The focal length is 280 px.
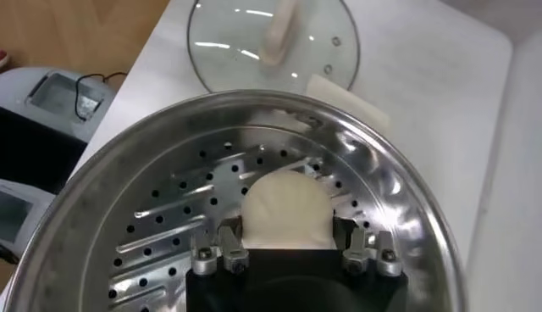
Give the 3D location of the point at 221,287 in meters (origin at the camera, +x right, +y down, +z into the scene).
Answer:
(-0.025, 0.063, 0.133)

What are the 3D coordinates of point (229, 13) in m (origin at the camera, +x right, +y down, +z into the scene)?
(-0.073, -0.232, 0.447)

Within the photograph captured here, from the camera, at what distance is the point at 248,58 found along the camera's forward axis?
0.437 meters

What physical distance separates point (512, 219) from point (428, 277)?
11.98 inches

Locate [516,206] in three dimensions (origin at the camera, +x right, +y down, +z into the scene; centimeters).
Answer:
(35.9, 7.3, 40.7)

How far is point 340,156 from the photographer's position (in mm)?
261

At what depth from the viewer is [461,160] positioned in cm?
46.8

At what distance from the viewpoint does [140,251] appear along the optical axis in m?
0.235

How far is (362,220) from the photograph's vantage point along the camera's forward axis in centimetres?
26.9

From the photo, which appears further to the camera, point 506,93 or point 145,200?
point 506,93

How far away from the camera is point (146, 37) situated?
1184mm

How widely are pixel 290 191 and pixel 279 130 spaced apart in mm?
66

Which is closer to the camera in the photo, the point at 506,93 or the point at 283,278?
the point at 283,278

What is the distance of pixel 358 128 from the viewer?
0.749ft

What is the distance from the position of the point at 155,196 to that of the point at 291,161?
0.422ft

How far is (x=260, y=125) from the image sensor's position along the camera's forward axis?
262mm

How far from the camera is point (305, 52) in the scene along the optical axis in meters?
0.455

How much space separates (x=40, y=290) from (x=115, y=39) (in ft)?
4.150

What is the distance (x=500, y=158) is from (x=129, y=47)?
1308 mm

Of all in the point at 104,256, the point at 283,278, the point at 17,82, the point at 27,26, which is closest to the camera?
the point at 283,278

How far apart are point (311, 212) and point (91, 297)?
18.7 cm

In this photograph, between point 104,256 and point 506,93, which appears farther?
point 506,93

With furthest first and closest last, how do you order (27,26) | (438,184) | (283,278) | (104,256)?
1. (27,26)
2. (438,184)
3. (104,256)
4. (283,278)
